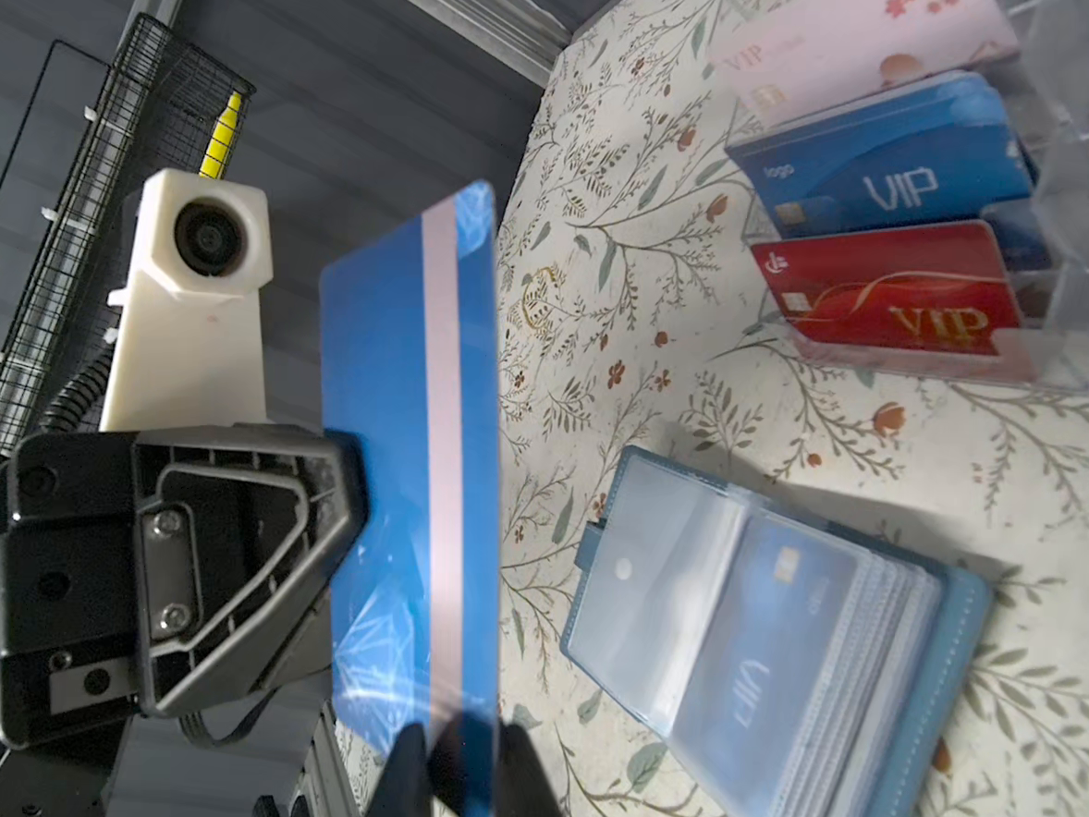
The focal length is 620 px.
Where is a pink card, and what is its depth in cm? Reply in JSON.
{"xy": [905, 18], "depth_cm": 17.5}
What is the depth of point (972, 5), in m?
0.162
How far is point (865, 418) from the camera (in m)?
0.234
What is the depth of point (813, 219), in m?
0.226
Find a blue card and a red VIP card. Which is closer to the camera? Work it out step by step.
Blue card: at (911, 157), depth: about 18.2 cm
Red VIP card: at (893, 288), depth: about 20.7 cm
Depths: 18.2 < 20.7
Answer: blue card
